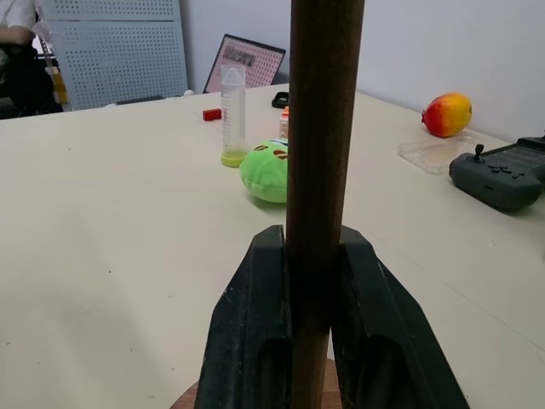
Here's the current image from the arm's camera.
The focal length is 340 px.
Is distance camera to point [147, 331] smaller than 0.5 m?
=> Yes.
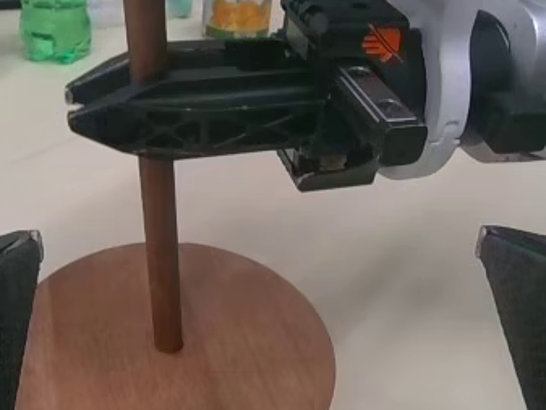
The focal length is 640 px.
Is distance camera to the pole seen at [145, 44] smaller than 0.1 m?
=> No.
